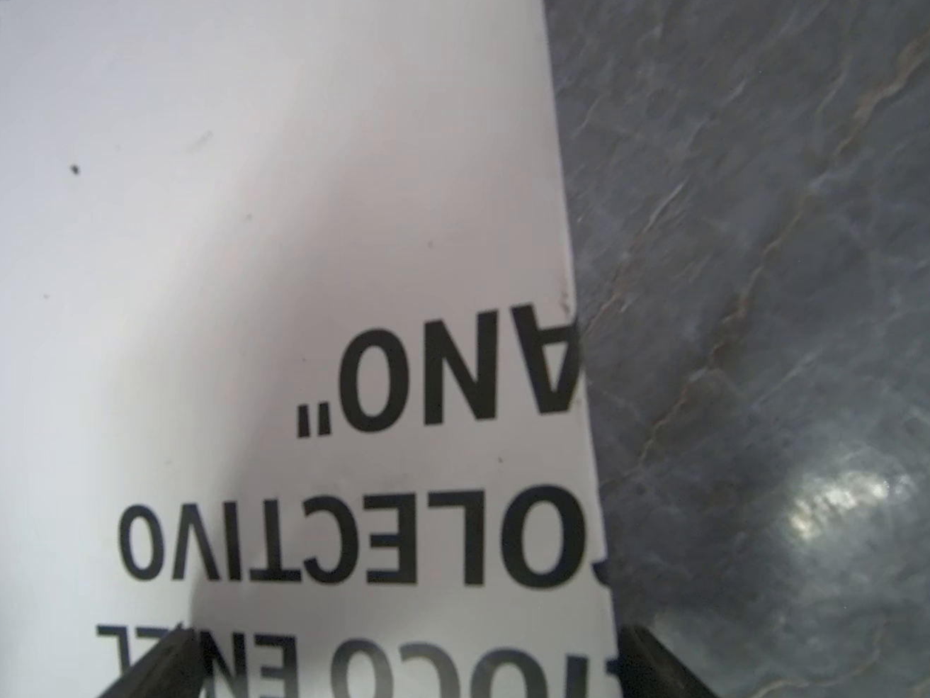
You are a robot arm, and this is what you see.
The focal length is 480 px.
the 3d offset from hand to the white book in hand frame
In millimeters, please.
left 35 millimetres, up 75 millimetres, forward 32 millimetres
